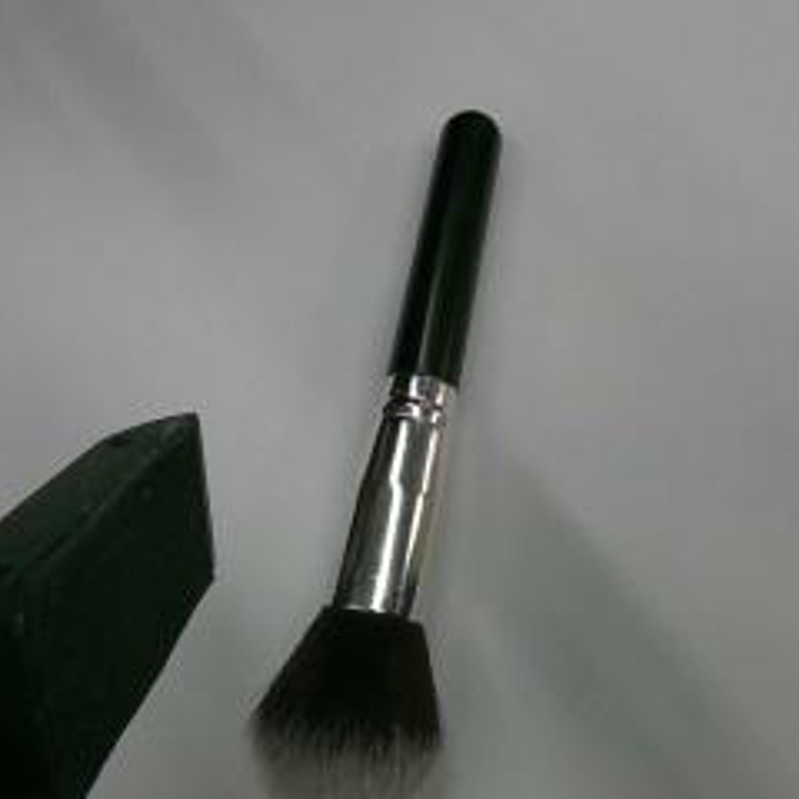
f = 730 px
How much is the width of the brush handle located at <431, 341>? 1.5 cm.
How much is the width of the silver ferrule? 1.6 cm.
